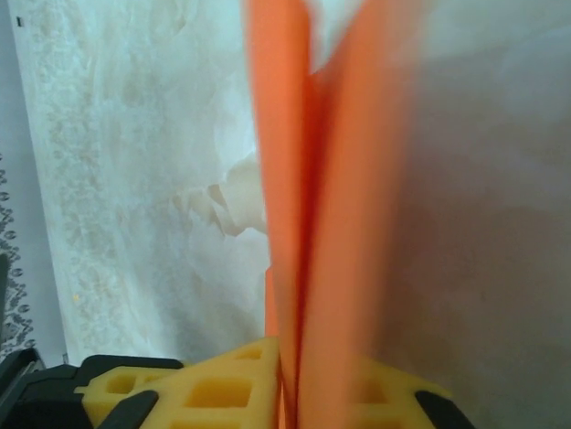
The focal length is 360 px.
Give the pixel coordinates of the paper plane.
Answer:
(286, 176)

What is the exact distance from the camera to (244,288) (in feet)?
0.448

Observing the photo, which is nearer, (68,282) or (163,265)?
(163,265)

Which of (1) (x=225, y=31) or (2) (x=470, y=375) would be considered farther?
(1) (x=225, y=31)

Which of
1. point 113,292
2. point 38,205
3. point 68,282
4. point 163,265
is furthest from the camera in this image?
point 38,205

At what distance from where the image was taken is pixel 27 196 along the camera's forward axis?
1.740 ft

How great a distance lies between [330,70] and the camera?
8.8cm

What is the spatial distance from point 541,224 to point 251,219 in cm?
8.5

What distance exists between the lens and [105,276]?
0.294 m

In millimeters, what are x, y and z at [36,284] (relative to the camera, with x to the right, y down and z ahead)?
(-386, 107, 549)

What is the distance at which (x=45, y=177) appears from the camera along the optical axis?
450 millimetres

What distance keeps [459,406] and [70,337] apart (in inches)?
21.65

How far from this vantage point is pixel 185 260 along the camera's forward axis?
0.172 metres

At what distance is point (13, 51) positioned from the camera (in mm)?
496

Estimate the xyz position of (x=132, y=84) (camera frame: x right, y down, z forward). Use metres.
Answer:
(-0.082, -0.069, 0.191)

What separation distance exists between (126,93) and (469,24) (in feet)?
0.601

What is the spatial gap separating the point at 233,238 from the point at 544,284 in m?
0.099

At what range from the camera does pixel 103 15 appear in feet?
0.684
